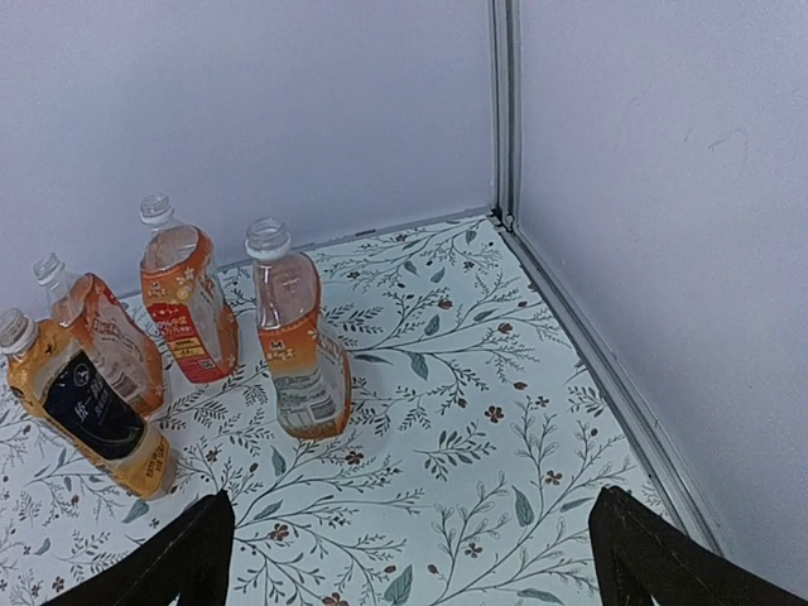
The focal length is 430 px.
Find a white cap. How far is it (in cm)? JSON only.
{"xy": [268, 243], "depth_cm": 26.8}
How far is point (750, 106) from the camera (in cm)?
19.2
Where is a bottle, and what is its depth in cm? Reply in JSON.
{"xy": [307, 360], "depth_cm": 27.8}
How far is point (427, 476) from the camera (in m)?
0.329
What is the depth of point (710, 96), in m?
0.223
